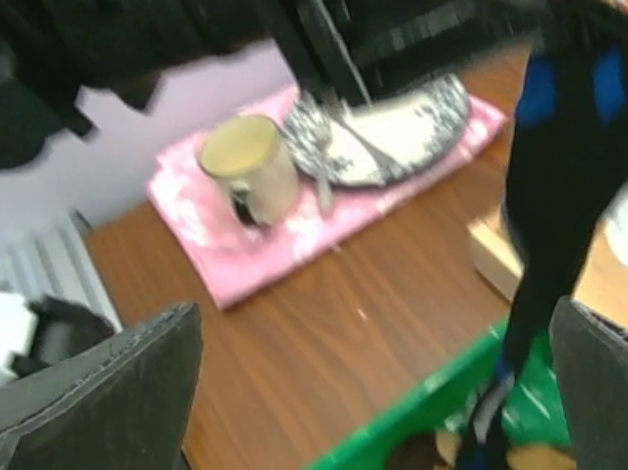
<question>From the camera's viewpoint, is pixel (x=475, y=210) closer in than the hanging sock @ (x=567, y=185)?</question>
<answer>No.</answer>
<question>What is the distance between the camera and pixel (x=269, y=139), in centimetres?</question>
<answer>It's 66.7 centimetres away.</answer>
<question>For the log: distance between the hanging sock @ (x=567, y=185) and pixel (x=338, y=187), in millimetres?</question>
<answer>Roughly 434 millimetres.</answer>
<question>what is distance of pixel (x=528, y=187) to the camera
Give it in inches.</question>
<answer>11.5 inches, roughly.</answer>
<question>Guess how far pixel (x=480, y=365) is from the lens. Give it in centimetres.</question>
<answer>Approximately 49.5 centimetres.</answer>
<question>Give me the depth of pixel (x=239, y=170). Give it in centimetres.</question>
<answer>Approximately 64.8 centimetres.</answer>
